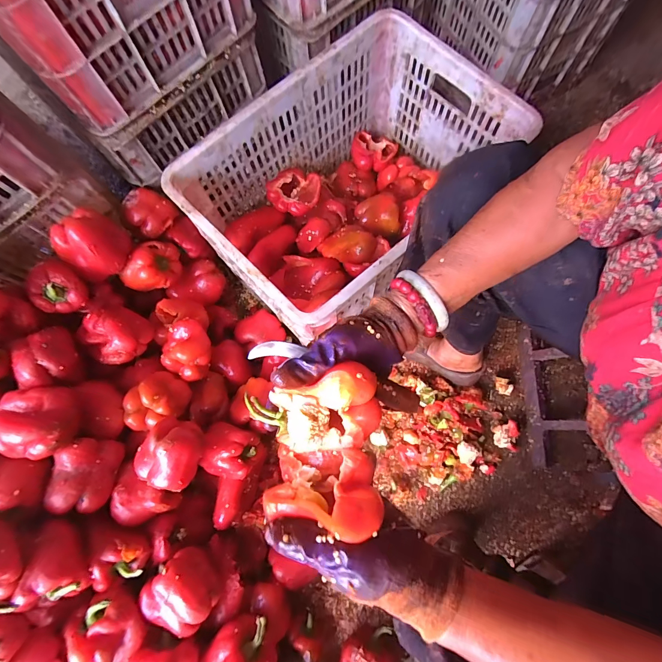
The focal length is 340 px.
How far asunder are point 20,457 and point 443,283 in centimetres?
60.9

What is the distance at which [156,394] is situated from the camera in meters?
0.569

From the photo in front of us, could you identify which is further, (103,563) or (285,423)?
(103,563)

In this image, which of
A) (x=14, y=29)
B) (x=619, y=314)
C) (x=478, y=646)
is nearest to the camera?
(x=478, y=646)

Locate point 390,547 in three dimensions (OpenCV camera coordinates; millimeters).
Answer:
(48, 173, 263)

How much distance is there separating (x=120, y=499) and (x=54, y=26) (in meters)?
0.628

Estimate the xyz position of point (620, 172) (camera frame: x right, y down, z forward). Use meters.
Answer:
(0.205, -0.111, 0.242)

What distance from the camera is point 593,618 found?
0.248 metres

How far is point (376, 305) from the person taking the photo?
329 mm

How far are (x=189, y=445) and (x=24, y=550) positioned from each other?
8.99 inches

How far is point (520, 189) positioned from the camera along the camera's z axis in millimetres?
309

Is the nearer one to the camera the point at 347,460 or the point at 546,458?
the point at 347,460

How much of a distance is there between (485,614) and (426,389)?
1.554 ft

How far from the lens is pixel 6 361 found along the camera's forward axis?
53.0 cm

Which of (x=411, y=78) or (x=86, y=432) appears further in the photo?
(x=411, y=78)

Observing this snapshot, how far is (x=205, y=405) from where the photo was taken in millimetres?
615

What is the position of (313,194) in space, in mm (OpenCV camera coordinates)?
(-35, -292, 763)

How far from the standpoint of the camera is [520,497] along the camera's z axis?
67.5 centimetres

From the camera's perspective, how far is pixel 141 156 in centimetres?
64.0

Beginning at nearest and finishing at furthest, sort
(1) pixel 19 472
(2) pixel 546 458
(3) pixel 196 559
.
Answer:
(1) pixel 19 472, (3) pixel 196 559, (2) pixel 546 458

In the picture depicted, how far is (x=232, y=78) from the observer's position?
0.675 m

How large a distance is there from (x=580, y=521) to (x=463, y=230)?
678 mm

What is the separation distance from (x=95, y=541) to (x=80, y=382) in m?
0.247
